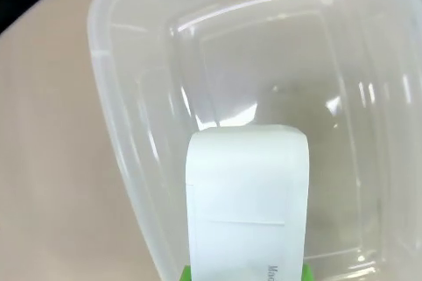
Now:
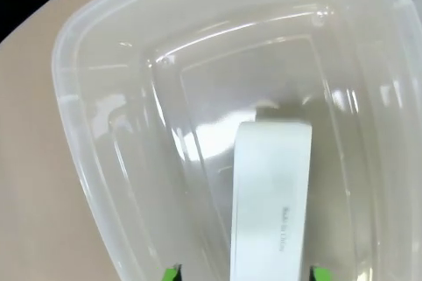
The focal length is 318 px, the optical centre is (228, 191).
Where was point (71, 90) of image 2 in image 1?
[104, 46]
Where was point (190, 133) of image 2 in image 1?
[207, 98]
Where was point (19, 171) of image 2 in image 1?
[34, 138]
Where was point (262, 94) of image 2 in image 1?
[275, 63]
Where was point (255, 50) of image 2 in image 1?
[270, 22]
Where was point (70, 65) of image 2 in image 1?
[104, 22]
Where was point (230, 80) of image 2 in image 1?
[246, 50]
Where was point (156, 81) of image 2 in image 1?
[176, 50]
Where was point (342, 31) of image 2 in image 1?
[350, 8]
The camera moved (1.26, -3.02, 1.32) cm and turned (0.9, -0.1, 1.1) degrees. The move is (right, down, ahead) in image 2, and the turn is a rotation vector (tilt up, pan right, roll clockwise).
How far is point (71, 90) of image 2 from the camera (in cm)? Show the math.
Match in image 1: (104, 46)
Lens distortion: too large to triangulate
Depth ~ 17.3 cm
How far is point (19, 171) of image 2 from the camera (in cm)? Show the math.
Match in image 1: (34, 138)
Lens distortion: too large to triangulate
Depth ~ 32.8 cm
